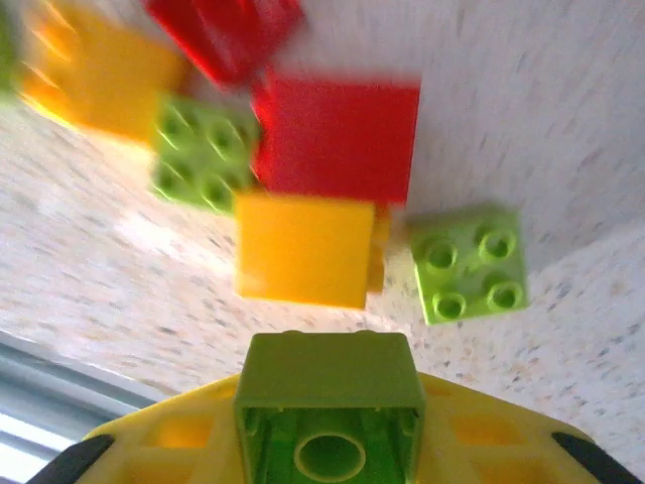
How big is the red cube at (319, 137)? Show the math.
Actual span ≈ 3.9 cm
Edges: (264, 135), (412, 143)
Span in pixels = √((412 − 264)² + (143 − 135)²) = 148 px
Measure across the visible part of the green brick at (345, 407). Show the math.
Actual span ≈ 3.2 cm
Edges: (235, 407), (423, 407)
Span in pixels = 423 − 235 = 188 px
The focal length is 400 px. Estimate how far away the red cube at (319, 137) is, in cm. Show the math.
Depth = focal length × actual span ÷ span in pixels = 400 × 3.9 ÷ 148 = 10.5 cm
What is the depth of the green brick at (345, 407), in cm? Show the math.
Depth = focal length × actual span ÷ span in pixels = 400 × 3.2 ÷ 188 = 6.8 cm
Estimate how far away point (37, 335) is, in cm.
17.0
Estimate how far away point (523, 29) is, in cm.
11.6
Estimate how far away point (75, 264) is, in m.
0.158
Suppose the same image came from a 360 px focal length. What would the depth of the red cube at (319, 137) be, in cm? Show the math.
Depth = focal length × actual span ÷ span in pixels = 360 × 3.9 ÷ 148 = 9.5 cm
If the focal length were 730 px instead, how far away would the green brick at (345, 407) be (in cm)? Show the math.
Depth = focal length × actual span ÷ span in pixels = 730 × 3.2 ÷ 188 = 12.4 cm
